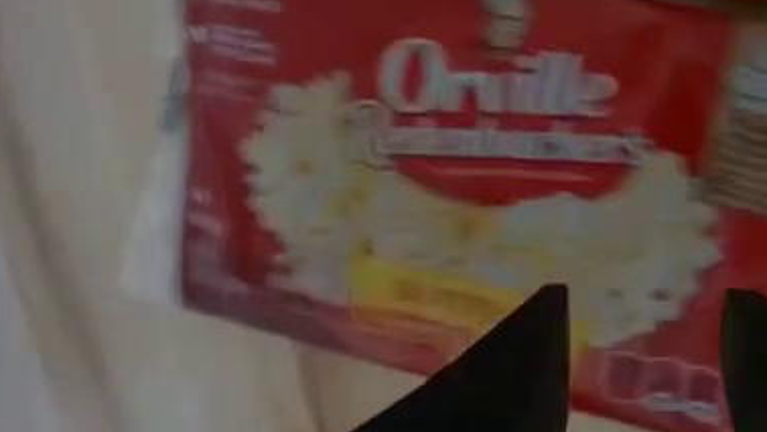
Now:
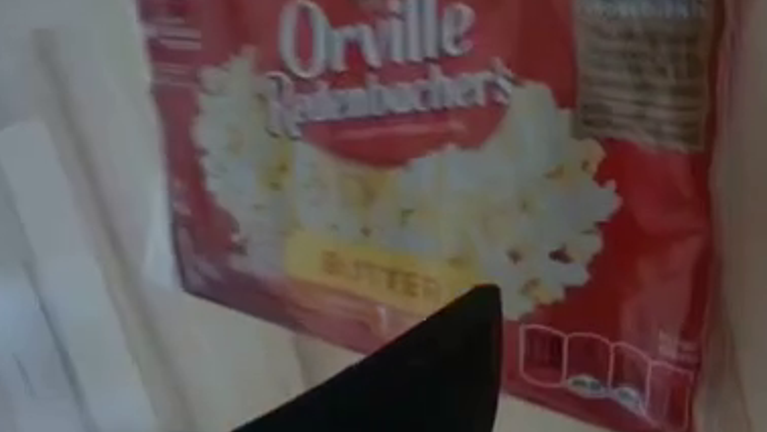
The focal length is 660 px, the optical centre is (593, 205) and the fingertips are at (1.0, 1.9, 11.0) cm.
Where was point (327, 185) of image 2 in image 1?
[414, 216]
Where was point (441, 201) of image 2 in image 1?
[547, 242]
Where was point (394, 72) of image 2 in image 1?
[516, 121]
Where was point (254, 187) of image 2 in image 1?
[318, 210]
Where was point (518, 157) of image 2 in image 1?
[638, 211]
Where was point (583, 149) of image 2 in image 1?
[700, 211]
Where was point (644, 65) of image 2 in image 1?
out of view
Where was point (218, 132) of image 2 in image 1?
[279, 151]
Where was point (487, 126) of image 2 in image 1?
[611, 182]
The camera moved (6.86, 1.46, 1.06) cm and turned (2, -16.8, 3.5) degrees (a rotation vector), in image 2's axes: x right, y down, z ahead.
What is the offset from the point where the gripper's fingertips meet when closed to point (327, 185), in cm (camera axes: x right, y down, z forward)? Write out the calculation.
Match in image 1: (414, 216)
Lens distortion: small
Without the rotation = (414, 216) rotated by (-2, 16.8, -3.5) degrees = (613, 243)
Disparity in x = 613 - 327 = 286 px
Pixels from centre = 613 - 593 = 20 px
Depth = (focal length * move right - pixels from centre * move ahead) / disparity = (660 * 6.86 - 20 * 1.06) / 286 = (4527.6 - 21.2) / 286 = 4506.4 / 286 = 15.8 cm
Right of the camera = (x - centre x) * depth / focal length = (327 - 593) * 15.8 / 660 = -6.4 cm
Down from the camera = (y - centre y) * depth / focal length = (185 - 205) * 15.8 / 660 = -0.5 cm
Offset = (right, down, depth) - fingertips = (-6.4, -0.5, 15.8) - (1.0, 1.9, 11.0) = (-7.4, -2.4, 4.8) cm
Would the fingertips close on that exact spot? no
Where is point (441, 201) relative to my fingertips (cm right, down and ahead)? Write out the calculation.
Match in image 1: (547, 242)
Lens distortion: small
Without the rotation = (547, 242) rotated by (-2, 16.8, -3.5) degrees = (746, 263)
Disparity in x = 746 - 441 = 305 px
Pixels from centre = 746 - 593 = 153 px
Depth = (focal length * move right - pixels from centre * move ahead) / disparity = (660 * 6.86 - 153 * 1.06) / 305 = (4527.6 - 162.18) / 305 = 4365.42 / 305 = 14.3 cm
Right of the camera = (x - centre x) * depth / focal length = (441 - 593) * 14.3 / 660 = -3.3 cm
Down from the camera = (y - centre y) * depth / focal length = (201 - 205) * 14.3 / 660 = -0.1 cm
Offset = (right, down, depth) - fingertips = (-3.3, -0.1, 14.3) - (1.0, 1.9, 11.0) = (-4.3, -2.0, 3.3) cm
Would the fingertips close on that exact spot? no
